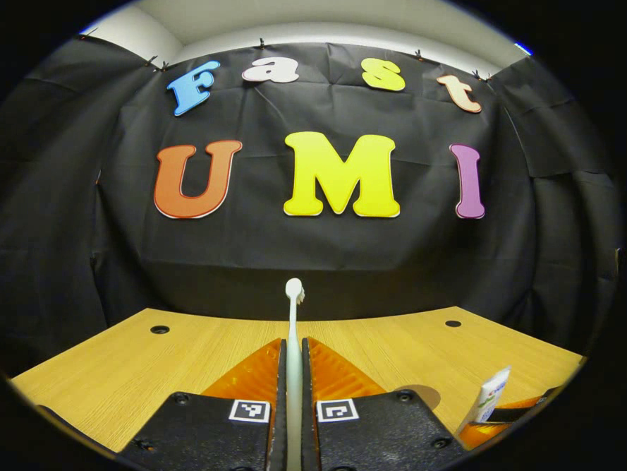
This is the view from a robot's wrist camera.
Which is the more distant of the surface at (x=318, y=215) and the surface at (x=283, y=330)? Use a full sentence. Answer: Depth comparison of the surface at (x=318, y=215) and the surface at (x=283, y=330): the farther is the surface at (x=318, y=215).
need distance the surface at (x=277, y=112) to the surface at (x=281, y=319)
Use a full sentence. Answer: In the real scene, the surface at (x=277, y=112) and the surface at (x=281, y=319) are separated by 28.5 in, point to point.
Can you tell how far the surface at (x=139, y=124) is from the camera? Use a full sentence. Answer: The surface at (x=139, y=124) has a depth from the camera of 20.7 in.
